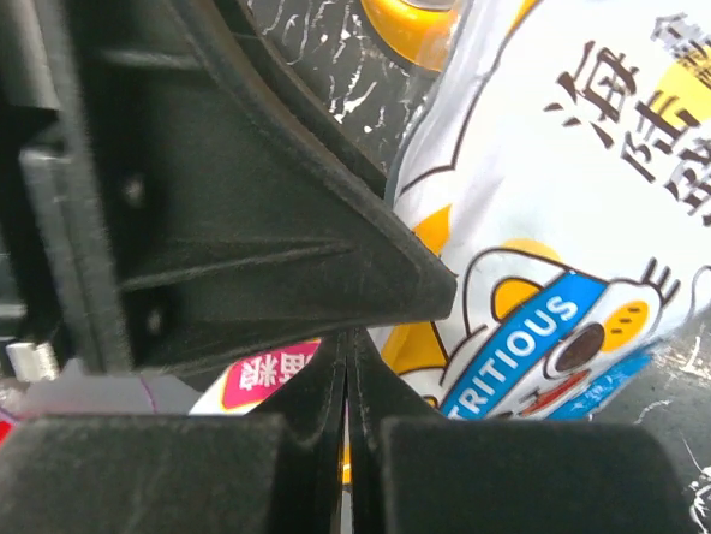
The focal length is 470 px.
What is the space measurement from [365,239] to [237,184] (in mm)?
31

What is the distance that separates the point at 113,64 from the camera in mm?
71

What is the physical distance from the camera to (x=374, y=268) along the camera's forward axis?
11.0cm

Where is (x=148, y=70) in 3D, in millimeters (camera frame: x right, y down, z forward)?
(-33, -31, 74)

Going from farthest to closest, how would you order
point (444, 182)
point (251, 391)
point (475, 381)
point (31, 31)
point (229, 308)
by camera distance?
1. point (251, 391)
2. point (475, 381)
3. point (444, 182)
4. point (229, 308)
5. point (31, 31)

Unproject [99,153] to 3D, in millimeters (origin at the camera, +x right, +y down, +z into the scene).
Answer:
(-40, -18, 73)

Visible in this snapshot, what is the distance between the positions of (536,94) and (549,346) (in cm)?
8.3

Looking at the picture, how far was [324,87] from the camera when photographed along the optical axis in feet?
1.391

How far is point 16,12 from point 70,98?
13 millimetres

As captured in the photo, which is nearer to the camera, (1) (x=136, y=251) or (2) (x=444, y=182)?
(1) (x=136, y=251)

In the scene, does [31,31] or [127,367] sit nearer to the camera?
[31,31]

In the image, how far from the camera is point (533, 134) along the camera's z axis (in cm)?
12.9

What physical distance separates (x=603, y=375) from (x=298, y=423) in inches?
6.36

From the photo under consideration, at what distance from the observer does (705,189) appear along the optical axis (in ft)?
0.486

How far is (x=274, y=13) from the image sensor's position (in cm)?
43.5

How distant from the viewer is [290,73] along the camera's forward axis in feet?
0.391

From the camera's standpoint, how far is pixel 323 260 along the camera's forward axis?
0.107m

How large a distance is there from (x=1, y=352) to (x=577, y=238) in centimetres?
14.9

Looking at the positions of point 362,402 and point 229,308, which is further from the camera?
point 229,308

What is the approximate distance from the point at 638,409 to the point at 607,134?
300 mm

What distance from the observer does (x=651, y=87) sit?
124 millimetres

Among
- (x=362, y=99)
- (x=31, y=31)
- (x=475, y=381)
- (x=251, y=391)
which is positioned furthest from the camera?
(x=362, y=99)

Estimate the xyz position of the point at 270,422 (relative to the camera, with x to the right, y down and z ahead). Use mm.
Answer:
(-6, 11, 34)
